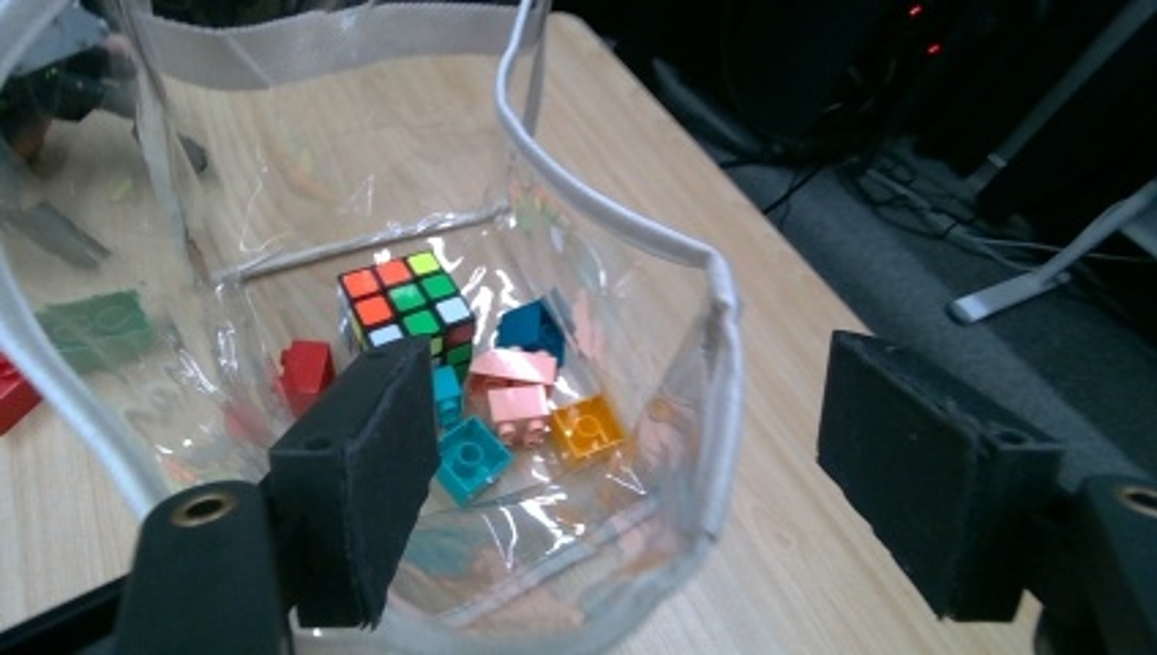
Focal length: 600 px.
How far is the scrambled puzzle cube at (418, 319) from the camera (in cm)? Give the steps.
Physical size: about 5.9 cm
Edge pixels: (354, 338), (467, 306)
Apparent size = sqrt((467 - 354)^2 + (338 - 306)^2) = 117 px
Depth = focal length * physical size / apparent size = 600 * 5.9 / 117 = 30.3 cm
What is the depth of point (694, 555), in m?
0.138
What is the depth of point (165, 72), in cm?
22.5
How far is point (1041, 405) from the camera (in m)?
1.422
